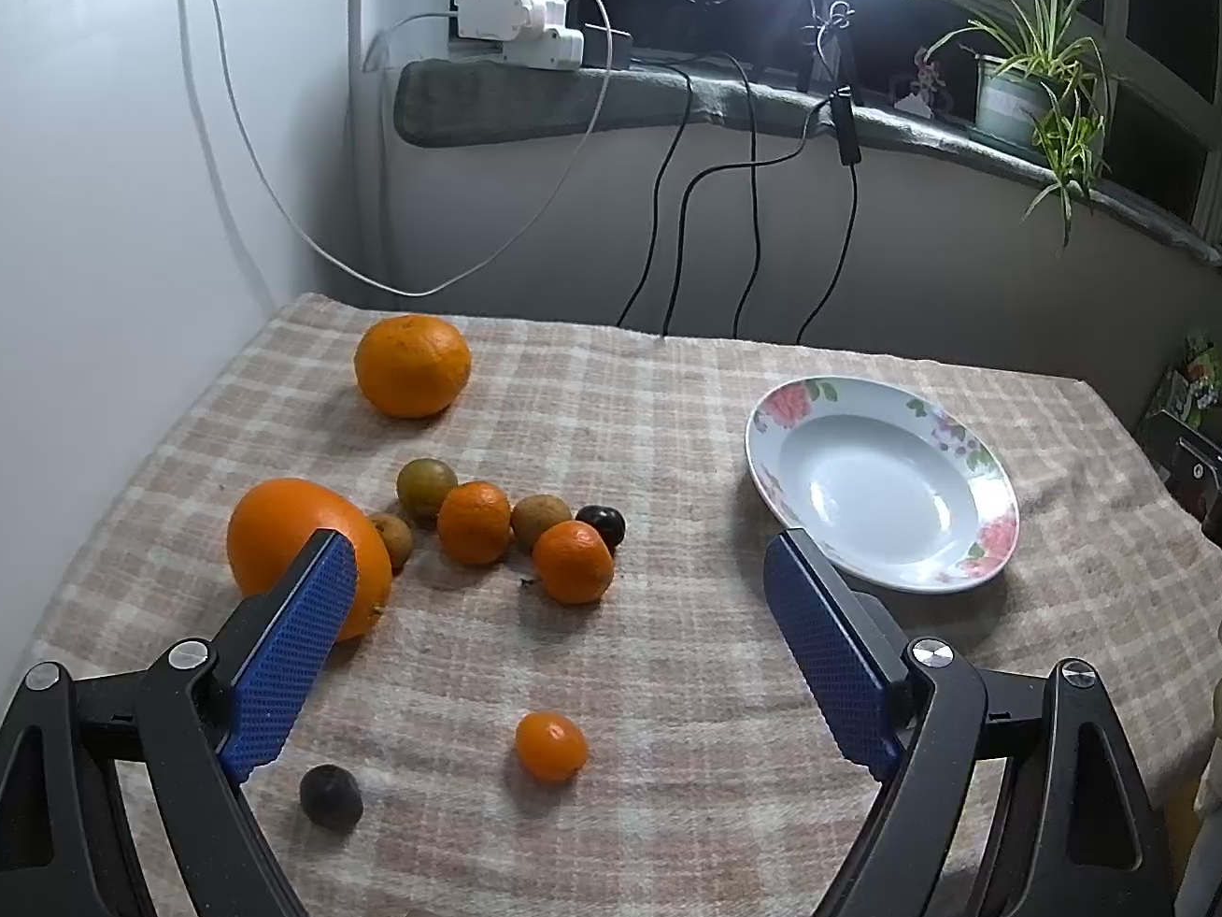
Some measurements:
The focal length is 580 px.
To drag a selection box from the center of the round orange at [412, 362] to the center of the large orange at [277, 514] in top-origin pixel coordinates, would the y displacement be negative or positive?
Positive.
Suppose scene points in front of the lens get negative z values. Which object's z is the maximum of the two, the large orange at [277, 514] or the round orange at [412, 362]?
The large orange.
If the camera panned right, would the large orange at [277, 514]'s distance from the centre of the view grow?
Yes.
